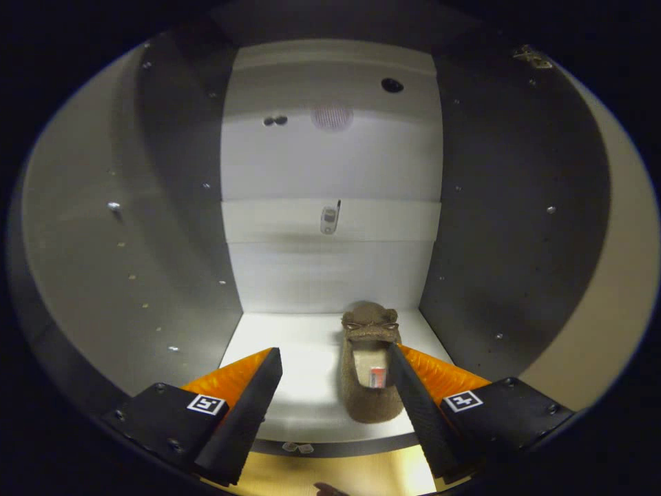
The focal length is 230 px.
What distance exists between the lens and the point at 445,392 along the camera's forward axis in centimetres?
7.3

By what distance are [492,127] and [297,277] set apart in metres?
0.366

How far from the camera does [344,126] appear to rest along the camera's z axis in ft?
0.919

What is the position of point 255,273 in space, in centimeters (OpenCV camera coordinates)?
(-12.3, 4.8, 35.5)

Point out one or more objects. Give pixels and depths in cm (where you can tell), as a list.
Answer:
- small metal fitting [329, 219]: 32.6 cm
- wooden floor strip [339, 475]
- white bottom shelf [298, 386]: 22.9 cm
- brown fuzzy shoe [368, 373]

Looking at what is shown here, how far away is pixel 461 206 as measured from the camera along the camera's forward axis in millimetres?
260

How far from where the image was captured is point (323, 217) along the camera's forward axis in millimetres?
324

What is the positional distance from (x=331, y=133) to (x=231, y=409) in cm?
34.7

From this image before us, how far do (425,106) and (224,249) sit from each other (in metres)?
0.410

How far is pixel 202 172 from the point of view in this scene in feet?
0.802

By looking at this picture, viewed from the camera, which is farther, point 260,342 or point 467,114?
point 260,342

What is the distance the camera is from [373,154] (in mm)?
295

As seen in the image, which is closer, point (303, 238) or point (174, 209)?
point (174, 209)

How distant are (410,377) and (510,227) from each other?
186 millimetres

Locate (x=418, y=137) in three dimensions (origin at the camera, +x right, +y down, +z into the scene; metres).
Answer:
(0.131, -0.194, 0.285)

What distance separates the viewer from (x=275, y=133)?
0.280 m

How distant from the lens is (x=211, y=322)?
25.8 centimetres

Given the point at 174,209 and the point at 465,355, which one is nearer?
the point at 174,209
